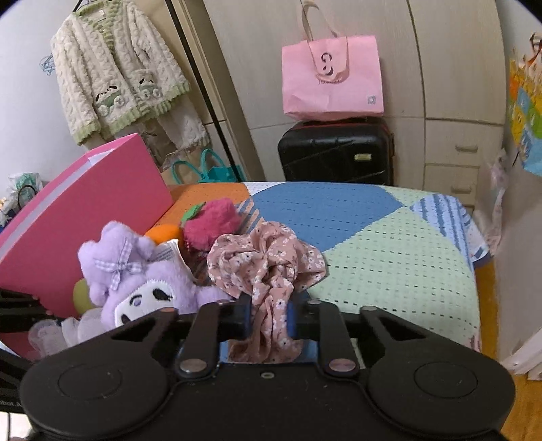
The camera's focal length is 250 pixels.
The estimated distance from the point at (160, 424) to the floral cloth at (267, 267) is 10.1 cm.
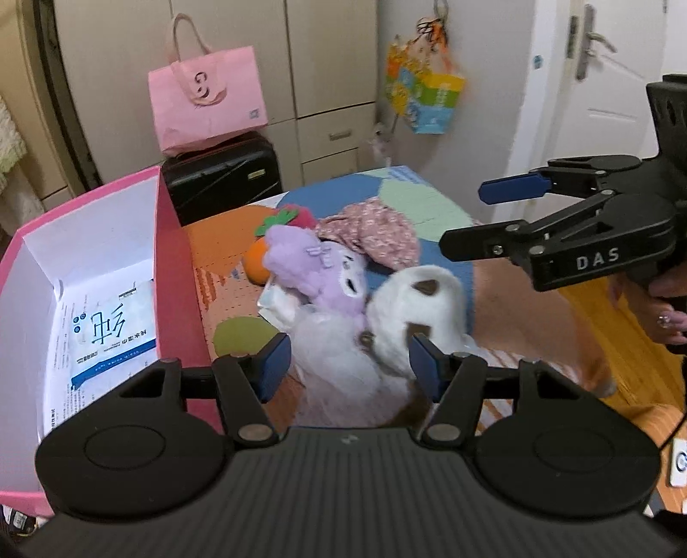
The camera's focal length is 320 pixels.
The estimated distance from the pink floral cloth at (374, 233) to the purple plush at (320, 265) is 6.9 cm.
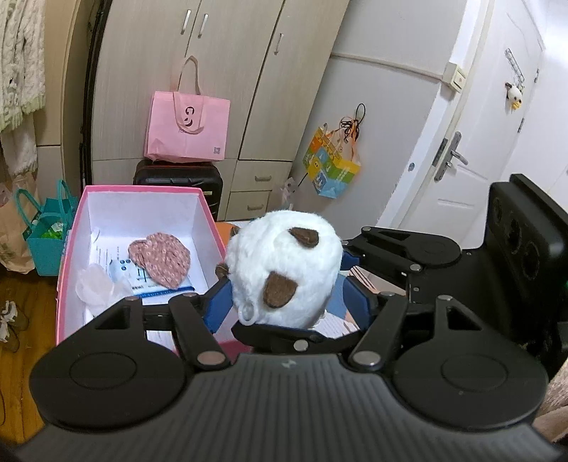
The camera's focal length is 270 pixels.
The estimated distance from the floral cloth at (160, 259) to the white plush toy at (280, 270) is 27.3 cm.
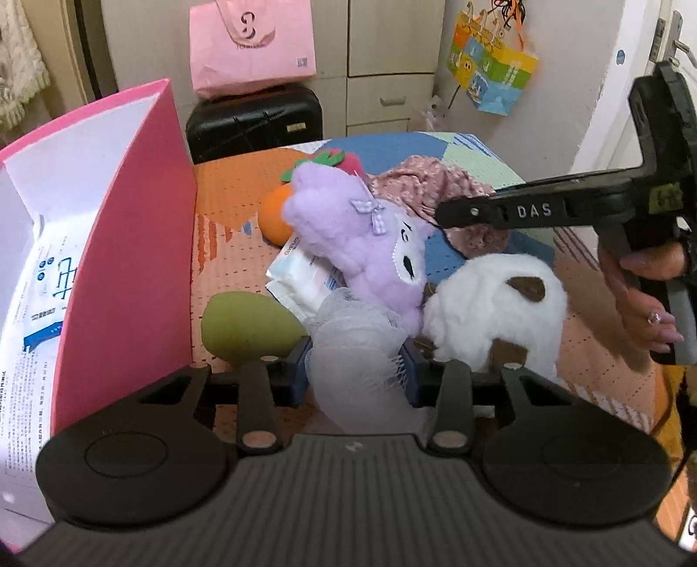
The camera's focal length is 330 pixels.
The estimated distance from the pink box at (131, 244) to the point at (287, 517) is 12.3 cm.
